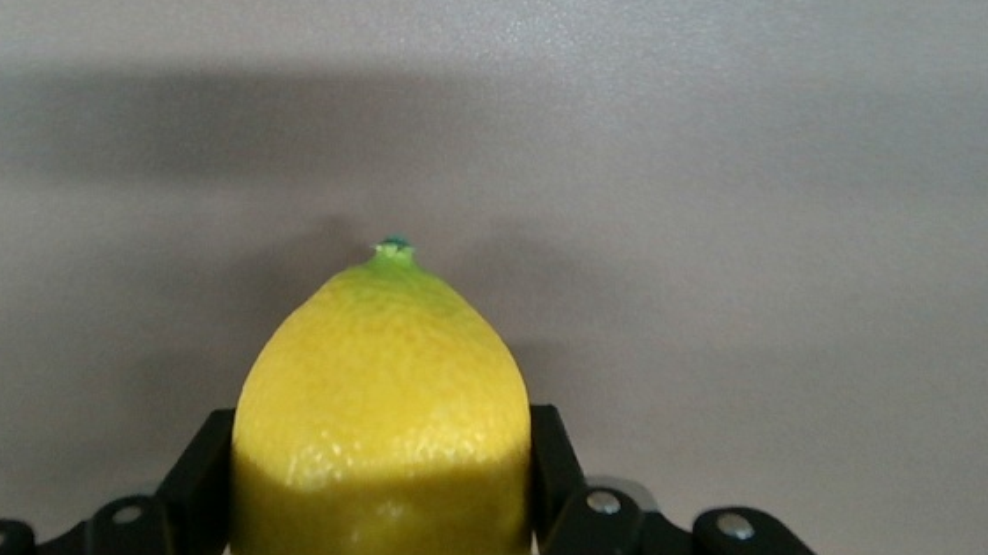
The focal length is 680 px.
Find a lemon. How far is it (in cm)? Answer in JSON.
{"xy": [380, 454], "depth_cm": 11.2}
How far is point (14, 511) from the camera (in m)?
0.198
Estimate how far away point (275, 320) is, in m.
0.189
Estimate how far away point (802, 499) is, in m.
0.202
